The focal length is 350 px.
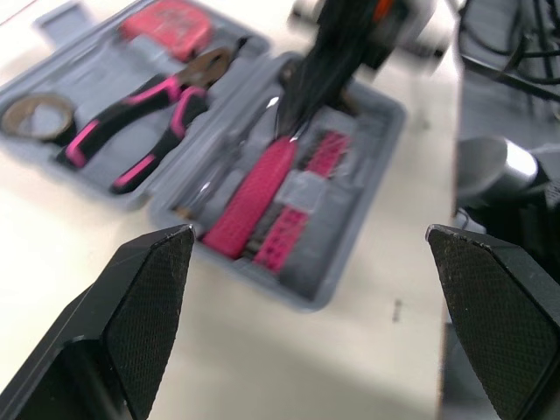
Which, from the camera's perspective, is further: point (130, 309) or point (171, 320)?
point (171, 320)

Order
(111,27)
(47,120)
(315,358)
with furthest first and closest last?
(111,27), (47,120), (315,358)

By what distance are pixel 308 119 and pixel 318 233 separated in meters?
0.07

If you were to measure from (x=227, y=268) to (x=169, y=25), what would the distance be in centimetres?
20.5

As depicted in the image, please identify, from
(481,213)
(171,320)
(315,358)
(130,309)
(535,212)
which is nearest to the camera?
(130,309)

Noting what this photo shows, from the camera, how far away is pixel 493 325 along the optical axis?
73mm

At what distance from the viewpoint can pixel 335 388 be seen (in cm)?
18.6

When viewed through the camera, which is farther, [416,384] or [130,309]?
[416,384]

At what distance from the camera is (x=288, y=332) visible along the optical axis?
19.5cm

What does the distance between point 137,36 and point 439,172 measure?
0.26 metres

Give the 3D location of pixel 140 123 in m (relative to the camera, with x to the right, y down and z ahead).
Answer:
(-0.097, -0.056, 0.236)

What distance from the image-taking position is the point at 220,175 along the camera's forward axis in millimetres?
226

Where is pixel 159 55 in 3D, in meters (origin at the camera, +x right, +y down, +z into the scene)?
(-0.094, -0.115, 0.263)

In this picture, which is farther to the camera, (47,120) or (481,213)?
(481,213)

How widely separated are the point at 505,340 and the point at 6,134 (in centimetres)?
26.9

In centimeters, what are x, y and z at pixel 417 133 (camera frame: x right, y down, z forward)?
(11.9, -6.4, 30.5)

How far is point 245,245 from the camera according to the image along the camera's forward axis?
0.660 feet

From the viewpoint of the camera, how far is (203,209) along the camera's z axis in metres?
0.21

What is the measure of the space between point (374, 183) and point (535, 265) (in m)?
0.18

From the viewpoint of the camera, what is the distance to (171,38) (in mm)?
268

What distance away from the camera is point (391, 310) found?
216 millimetres

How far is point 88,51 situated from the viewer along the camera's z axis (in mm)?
255

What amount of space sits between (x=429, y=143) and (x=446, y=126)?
3.7cm
